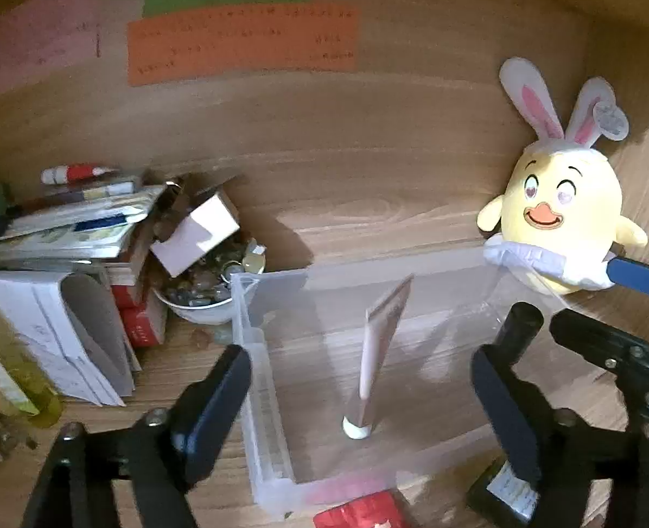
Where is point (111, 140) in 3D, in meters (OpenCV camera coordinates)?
(-0.202, -0.112, 0.250)

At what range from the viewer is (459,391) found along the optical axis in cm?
24.8

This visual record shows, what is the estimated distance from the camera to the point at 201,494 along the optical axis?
0.180 meters

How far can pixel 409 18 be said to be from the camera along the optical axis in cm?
24.6

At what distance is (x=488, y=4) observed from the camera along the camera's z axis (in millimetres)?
239

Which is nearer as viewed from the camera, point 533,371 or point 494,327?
point 533,371

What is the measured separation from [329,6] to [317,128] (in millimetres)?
120

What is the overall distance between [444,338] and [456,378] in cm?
4.6

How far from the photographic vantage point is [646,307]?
261 millimetres

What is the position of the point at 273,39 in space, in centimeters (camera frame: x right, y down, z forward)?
(-5.0, -19.2, 23.9)

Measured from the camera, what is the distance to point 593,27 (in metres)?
0.242

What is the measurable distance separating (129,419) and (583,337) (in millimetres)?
311

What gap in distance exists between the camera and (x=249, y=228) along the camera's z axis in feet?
1.127

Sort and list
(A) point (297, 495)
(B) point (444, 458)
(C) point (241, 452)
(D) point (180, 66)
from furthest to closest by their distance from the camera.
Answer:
(D) point (180, 66)
(C) point (241, 452)
(B) point (444, 458)
(A) point (297, 495)

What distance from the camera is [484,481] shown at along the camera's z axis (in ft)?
0.518

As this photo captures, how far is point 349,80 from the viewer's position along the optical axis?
27.6 cm

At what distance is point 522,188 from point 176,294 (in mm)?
369

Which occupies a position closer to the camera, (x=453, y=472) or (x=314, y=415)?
(x=453, y=472)

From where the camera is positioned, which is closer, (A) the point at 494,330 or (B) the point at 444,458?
(B) the point at 444,458

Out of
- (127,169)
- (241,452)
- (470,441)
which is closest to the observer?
(470,441)

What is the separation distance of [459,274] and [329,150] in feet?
0.571

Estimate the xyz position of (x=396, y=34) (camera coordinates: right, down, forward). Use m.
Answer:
(0.062, -0.216, 0.255)

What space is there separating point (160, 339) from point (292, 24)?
29.7 centimetres
